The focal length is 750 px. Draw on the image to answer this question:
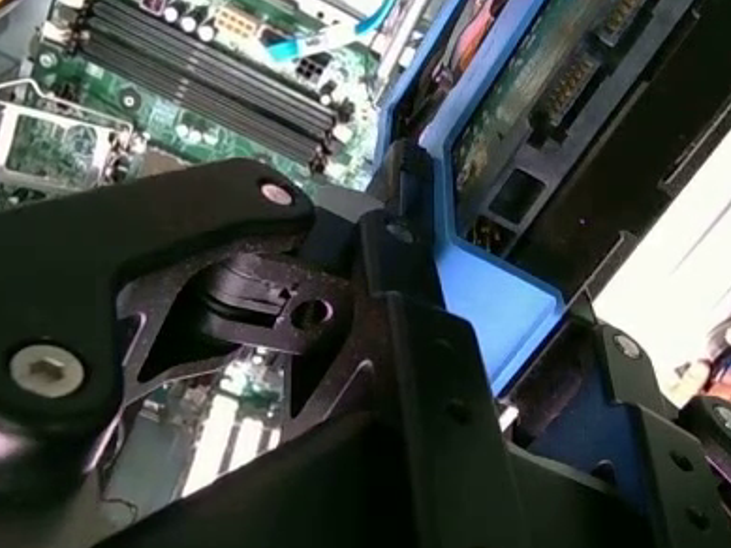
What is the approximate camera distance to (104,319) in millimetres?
77

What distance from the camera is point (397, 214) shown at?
0.404ft

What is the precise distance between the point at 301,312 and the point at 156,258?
0.096 ft

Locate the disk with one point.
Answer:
(577, 32)

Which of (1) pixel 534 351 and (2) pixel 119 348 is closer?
(2) pixel 119 348

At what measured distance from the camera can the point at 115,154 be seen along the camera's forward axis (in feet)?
1.35

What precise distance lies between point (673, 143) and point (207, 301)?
0.257 ft

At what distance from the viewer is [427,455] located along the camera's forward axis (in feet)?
0.25

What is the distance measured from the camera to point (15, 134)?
0.40 metres

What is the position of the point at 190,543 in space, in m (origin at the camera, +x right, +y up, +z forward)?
(-0.015, -0.023, 0.065)

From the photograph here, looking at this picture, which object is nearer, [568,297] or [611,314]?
[568,297]

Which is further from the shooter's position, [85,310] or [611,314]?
[611,314]

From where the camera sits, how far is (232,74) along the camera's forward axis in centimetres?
38.3

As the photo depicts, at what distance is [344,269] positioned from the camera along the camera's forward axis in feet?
0.37

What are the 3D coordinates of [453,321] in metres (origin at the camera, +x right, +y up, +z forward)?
(0.012, -0.006, 0.098)

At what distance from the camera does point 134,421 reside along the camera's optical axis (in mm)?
451

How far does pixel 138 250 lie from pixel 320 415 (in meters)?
0.04

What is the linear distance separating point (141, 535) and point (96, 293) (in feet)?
0.09
